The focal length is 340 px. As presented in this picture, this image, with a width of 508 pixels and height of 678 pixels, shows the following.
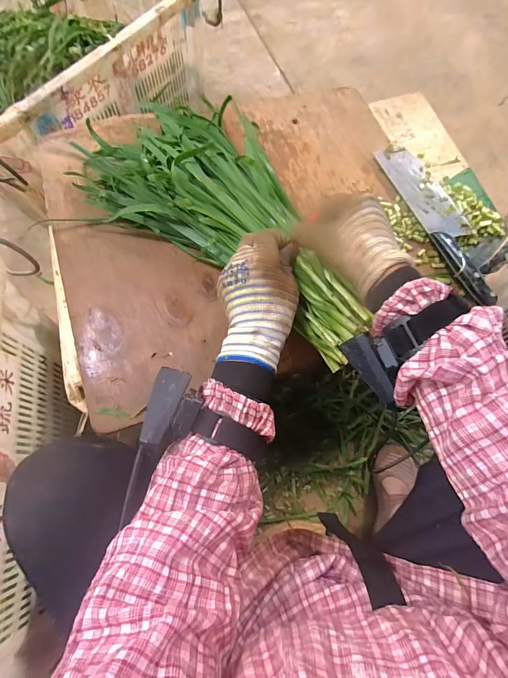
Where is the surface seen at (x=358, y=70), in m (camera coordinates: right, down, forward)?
(0.356, -0.912, 1.163)

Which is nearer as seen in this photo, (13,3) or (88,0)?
(13,3)

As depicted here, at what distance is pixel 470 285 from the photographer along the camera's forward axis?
43.6 cm

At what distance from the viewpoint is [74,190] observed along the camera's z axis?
1.646 feet

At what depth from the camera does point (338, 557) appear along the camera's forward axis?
0.349 m

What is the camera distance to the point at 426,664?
207 mm

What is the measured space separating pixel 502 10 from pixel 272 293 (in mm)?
1744

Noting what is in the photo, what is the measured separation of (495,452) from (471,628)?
0.368ft

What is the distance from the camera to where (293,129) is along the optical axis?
544mm

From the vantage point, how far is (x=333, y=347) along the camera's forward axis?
36.0 centimetres

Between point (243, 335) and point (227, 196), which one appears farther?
point (227, 196)

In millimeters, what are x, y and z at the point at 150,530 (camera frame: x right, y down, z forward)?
(-75, 137, 246)

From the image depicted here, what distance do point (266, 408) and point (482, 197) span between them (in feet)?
1.550

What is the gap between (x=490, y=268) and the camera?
19.88 inches

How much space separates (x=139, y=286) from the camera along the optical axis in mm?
458

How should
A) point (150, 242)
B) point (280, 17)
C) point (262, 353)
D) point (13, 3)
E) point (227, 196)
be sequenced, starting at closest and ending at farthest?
1. point (262, 353)
2. point (227, 196)
3. point (150, 242)
4. point (13, 3)
5. point (280, 17)

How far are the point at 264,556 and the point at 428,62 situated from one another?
1.534 m

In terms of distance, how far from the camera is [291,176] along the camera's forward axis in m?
0.516

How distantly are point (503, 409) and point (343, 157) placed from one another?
445 mm

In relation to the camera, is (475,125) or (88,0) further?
(475,125)

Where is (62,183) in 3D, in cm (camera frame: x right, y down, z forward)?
(-28.3, -23.0, 50.6)

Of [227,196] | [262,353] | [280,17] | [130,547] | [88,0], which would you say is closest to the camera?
[130,547]

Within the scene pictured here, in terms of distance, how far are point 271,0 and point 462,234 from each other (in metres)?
1.388
